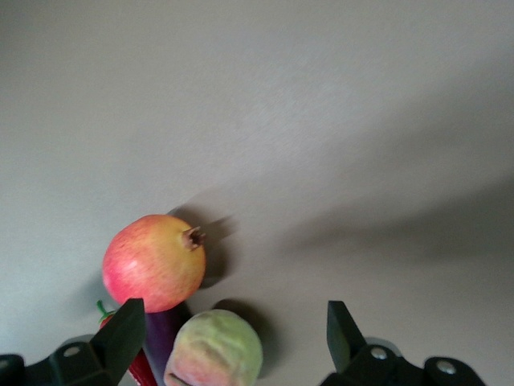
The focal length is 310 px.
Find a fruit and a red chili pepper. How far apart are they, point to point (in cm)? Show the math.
Fruit: pixel (217, 351), depth ≈ 22.9 cm
Red chili pepper: pixel (140, 370), depth ≈ 29.3 cm
Gap in the image plane ≈ 9.7 cm
Depth gap = 29.3 - 22.9 = 6.4 cm
Total distance = √(gap in the image plane² + depth gap²) = √(9.7² + 6.4²) = 11.6 cm
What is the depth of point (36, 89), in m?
0.306
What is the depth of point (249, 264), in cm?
26.6
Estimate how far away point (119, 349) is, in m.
0.122
